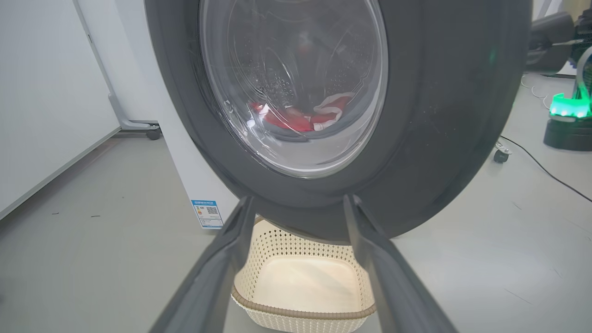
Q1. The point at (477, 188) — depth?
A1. Its depth is about 30.2 inches.

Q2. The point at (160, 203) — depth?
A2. Its depth is about 28.1 inches.

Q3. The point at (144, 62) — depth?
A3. Its depth is about 14.2 inches.

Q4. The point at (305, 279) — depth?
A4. Its depth is about 19.6 inches.

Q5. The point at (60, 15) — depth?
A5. Its depth is about 27.7 inches.

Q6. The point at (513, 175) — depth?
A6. Its depth is about 32.5 inches.

